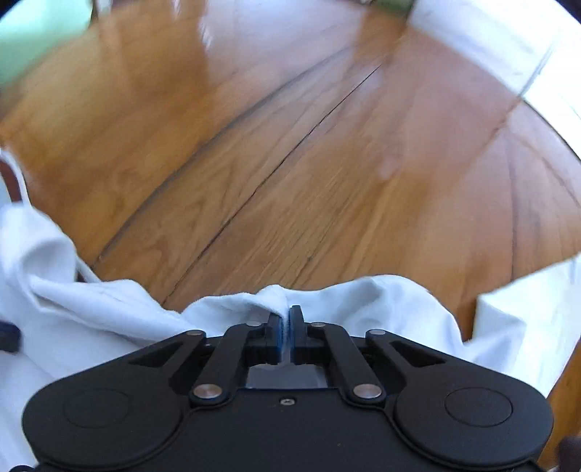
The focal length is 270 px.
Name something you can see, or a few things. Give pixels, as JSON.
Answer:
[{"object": "white garment", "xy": [109, 309]}]

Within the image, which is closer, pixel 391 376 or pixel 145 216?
pixel 391 376

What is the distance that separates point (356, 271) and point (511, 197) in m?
0.287

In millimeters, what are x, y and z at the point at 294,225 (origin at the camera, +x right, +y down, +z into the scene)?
(6, -22, 209)

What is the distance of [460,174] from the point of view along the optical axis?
26.5 cm

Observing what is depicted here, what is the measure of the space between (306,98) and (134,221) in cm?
23.9

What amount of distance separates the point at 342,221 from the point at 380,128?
14.9 centimetres

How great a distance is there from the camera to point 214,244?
0.195 metres

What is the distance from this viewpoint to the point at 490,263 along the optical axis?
0.220 m

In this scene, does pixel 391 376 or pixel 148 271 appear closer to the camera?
pixel 391 376

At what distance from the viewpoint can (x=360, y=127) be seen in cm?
27.2

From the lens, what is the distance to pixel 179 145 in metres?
0.235

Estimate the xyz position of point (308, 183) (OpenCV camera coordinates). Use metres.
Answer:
(0.018, -0.061, 0.228)

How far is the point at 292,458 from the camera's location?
3.8 cm

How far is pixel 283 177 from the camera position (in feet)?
0.748

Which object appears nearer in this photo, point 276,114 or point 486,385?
point 486,385

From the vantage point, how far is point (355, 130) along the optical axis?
0.268 metres

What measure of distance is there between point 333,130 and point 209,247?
0.181 m
